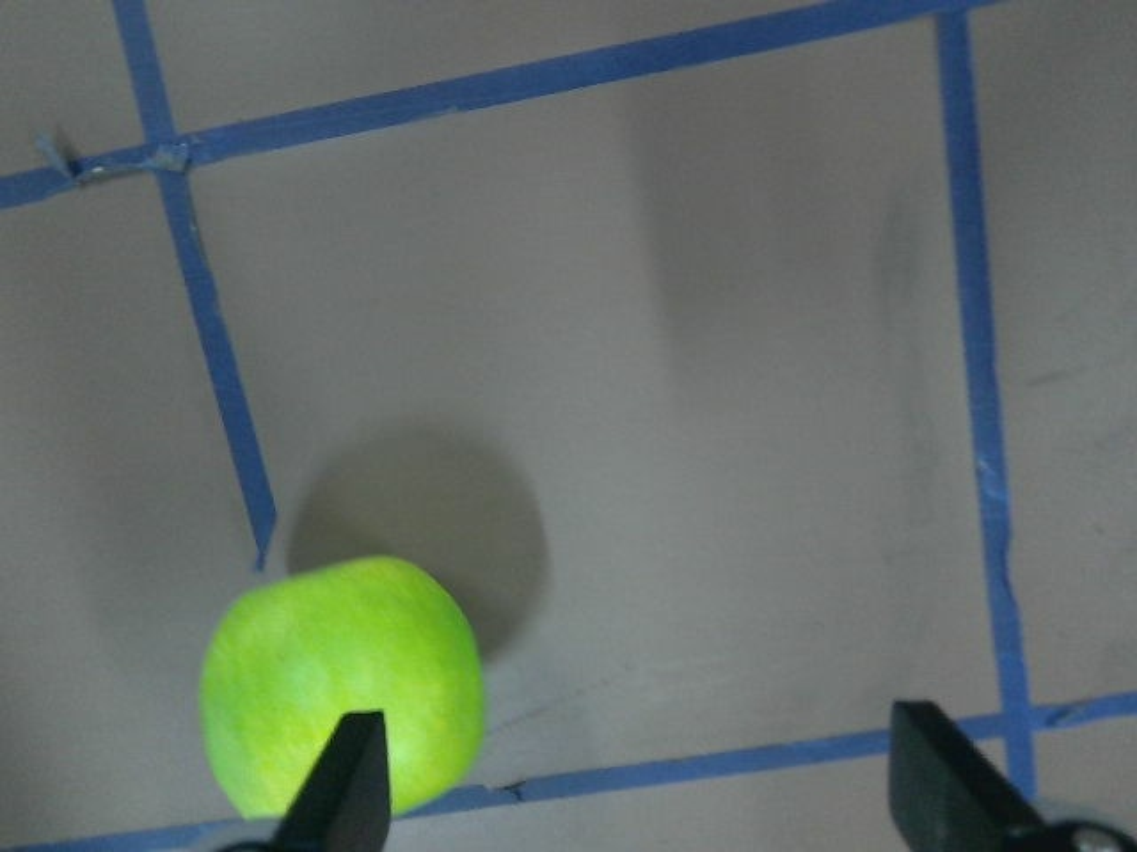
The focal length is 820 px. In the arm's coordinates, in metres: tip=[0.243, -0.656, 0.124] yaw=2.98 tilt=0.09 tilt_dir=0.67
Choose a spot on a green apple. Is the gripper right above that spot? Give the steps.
Green apple: pixel (361, 634)
Spot straight below the gripper: (630, 544)
Gap right in the picture: about -0.075 m
Gap up in the picture: about -0.008 m
Picture right, in the arm's axes = (cos(yaw), sin(yaw)) = (cos(2.98), sin(2.98)) = (-0.987, 0.161)
Picture up, in the arm's axes = (-sin(yaw), cos(yaw)) = (-0.161, -0.987)
Move = gap right * picture right + gap up * picture up = -0.075 * (-0.987, 0.161) + (-0.008) * (-0.161, -0.987) = (0.075, -0.004) m
Goal = tip + move = (0.243, -0.656) + (0.075, -0.004) = (0.318, -0.660) m
Length of the move = sqrt(0.075^2 + (-0.004)^2) = 0.075 m
Lined up (within 0.02 m)? 0.075 >= 0.02, so no
